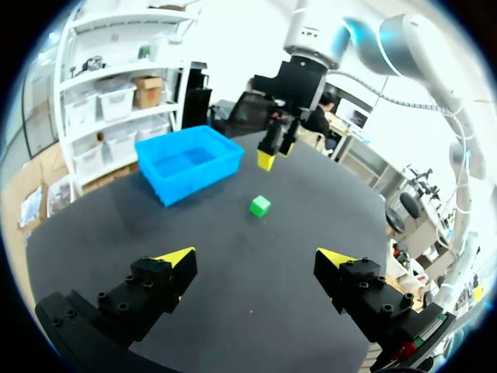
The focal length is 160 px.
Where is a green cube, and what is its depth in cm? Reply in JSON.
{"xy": [259, 206], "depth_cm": 33.6}
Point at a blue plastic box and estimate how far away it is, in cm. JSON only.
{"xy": [180, 162], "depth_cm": 39.8}
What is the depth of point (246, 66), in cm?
203.0
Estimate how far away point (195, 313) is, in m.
0.172
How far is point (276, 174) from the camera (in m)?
0.500
